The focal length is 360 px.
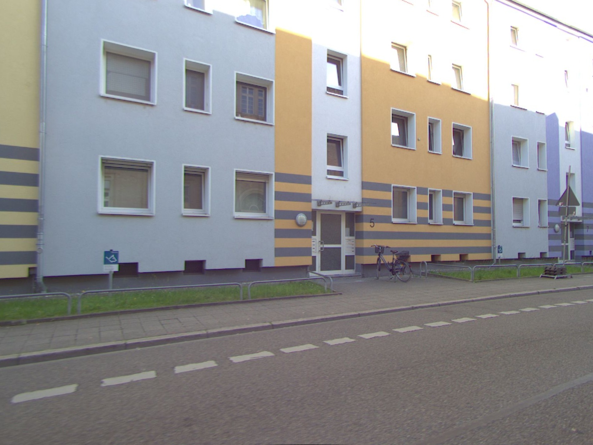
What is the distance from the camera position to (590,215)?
19.7m

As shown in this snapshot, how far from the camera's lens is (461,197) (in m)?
15.8

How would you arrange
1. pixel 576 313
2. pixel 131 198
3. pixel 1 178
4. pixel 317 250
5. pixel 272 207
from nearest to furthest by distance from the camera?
1. pixel 576 313
2. pixel 1 178
3. pixel 131 198
4. pixel 272 207
5. pixel 317 250

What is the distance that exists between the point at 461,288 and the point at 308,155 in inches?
235

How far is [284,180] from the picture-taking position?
447 inches

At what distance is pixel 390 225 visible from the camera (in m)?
13.4

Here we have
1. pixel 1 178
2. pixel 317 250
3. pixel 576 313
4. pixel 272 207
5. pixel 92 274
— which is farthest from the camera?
pixel 317 250

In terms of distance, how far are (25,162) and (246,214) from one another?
5.41 meters

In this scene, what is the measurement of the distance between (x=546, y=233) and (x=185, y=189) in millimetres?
17531

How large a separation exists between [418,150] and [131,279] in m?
11.0

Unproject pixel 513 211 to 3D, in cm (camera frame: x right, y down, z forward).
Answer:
(1053, -49, 1733)

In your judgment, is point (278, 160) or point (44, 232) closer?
point (44, 232)

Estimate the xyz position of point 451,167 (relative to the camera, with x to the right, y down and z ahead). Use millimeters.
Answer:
(6510, -2218, 15057)

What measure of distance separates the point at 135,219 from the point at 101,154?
5.55 feet

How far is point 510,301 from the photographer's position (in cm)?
820

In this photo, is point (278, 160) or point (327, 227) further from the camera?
point (327, 227)

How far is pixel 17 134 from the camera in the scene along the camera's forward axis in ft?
27.2

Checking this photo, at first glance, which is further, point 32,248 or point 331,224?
point 331,224

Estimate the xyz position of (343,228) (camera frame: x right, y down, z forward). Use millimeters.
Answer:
(1692, 207, 12962)

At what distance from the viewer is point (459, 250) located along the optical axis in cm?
1512

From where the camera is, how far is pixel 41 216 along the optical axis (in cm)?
849

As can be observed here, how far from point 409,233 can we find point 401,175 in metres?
2.16

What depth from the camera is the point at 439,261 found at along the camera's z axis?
508 inches
